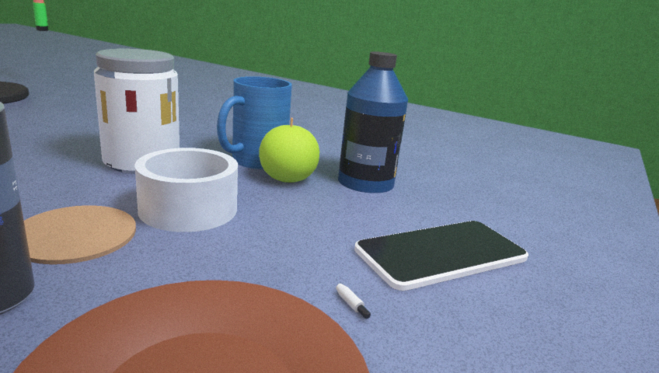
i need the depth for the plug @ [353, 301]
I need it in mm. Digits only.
337
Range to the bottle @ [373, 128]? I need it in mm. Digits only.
515
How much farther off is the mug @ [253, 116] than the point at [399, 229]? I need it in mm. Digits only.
90
